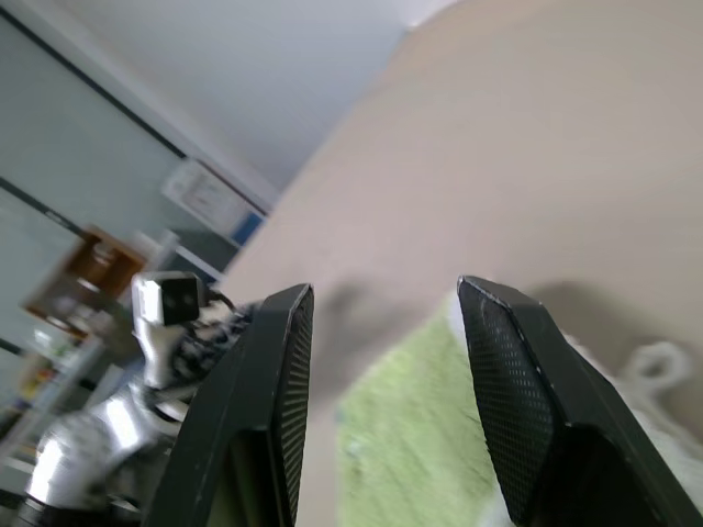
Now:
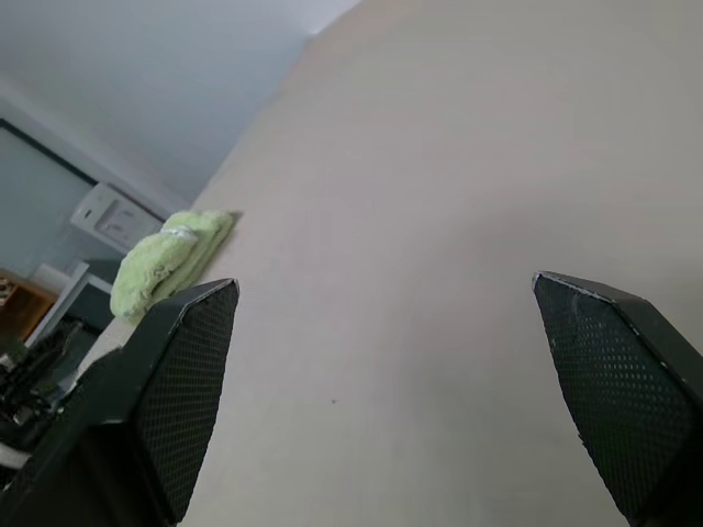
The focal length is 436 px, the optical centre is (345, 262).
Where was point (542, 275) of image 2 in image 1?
on the gripper
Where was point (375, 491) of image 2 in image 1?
out of view
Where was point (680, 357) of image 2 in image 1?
on the gripper
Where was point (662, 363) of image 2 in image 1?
on the gripper
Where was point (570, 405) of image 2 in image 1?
on the gripper
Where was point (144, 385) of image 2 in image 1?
on the gripper
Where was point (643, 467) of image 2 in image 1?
on the gripper
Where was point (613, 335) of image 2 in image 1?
on the gripper
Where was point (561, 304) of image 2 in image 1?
on the gripper
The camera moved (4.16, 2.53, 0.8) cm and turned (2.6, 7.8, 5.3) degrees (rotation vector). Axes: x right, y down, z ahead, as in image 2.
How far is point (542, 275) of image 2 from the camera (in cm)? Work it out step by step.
Same point in image 1: it moves with the camera, so can't triangulate
Depth by eye: about 10.0 cm
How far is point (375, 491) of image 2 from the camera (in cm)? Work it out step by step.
Same point in image 1: out of view, so can't triangulate
Depth by eye: about 15.7 cm
